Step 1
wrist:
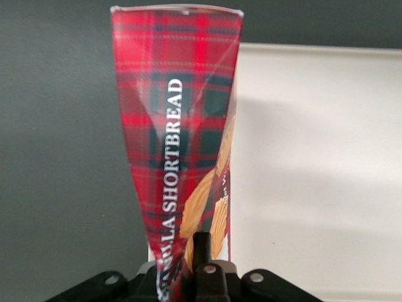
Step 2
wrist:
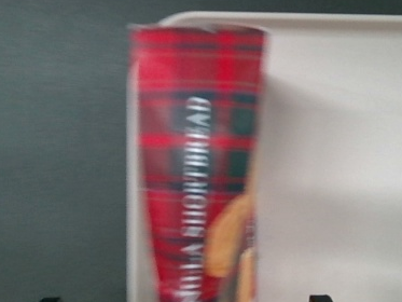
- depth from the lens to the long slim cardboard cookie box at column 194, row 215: 4.6 inches
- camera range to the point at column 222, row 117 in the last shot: 4.6 inches
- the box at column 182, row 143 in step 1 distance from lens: 3.3 inches
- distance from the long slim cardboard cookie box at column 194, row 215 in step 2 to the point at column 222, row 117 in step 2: 1.1 inches
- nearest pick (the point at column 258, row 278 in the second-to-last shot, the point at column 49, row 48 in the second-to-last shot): the point at column 258, row 278 in the second-to-last shot
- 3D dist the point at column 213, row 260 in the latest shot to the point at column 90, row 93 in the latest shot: 5.7 inches
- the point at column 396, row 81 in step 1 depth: 11.3 inches
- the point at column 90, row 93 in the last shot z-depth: 9.2 inches
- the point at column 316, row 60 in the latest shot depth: 8.9 inches
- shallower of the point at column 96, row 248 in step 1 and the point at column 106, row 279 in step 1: the point at column 106, row 279 in step 1
